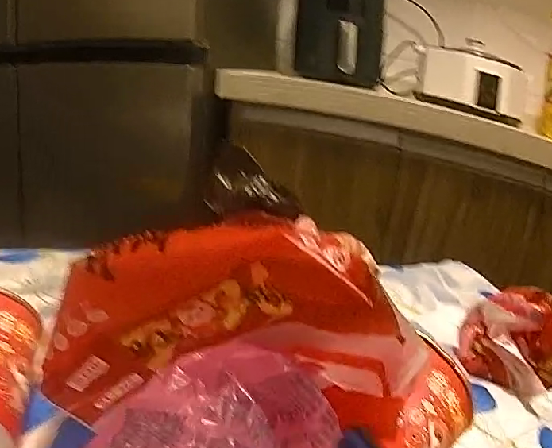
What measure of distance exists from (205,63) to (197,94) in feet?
0.210

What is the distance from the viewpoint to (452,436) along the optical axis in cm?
20.6

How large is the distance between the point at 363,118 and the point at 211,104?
0.270 meters

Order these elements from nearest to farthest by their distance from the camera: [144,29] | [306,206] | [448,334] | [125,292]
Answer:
[125,292] → [448,334] → [144,29] → [306,206]

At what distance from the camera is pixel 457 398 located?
0.219 m

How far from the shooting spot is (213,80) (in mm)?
857

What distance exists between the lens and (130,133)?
0.815 metres

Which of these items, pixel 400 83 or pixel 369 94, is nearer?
pixel 369 94

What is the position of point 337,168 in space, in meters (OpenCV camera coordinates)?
(0.115, -0.104, 0.902)

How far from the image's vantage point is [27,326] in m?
0.211

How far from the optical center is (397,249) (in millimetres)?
920

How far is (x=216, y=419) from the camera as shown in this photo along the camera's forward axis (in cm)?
11.4

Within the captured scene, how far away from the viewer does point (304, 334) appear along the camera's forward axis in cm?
17.1

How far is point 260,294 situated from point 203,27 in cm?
72.0

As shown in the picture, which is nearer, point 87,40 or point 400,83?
point 87,40

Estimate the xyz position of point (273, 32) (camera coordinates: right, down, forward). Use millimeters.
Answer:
(19, -523, 1279)

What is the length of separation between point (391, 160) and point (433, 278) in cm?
39.4

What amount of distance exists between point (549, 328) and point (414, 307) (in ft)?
0.519

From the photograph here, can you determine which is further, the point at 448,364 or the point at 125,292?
the point at 448,364

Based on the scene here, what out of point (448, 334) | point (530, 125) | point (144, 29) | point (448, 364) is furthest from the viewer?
point (530, 125)

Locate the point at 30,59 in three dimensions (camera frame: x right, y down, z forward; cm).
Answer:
(-43.4, -32.7, 80.5)

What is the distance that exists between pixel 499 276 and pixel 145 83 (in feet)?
2.403

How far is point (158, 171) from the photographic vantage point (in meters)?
0.830
